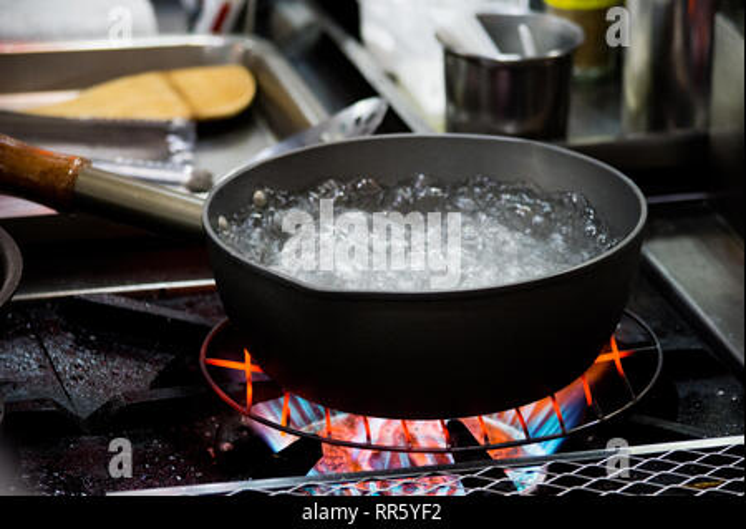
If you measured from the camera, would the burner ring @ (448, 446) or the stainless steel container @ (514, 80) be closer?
the burner ring
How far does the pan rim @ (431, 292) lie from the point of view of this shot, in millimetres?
668 mm
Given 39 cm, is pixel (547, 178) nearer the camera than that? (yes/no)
no
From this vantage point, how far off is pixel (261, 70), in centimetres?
129.8 cm
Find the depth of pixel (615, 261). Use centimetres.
69.9 cm
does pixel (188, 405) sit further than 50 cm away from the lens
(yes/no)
yes
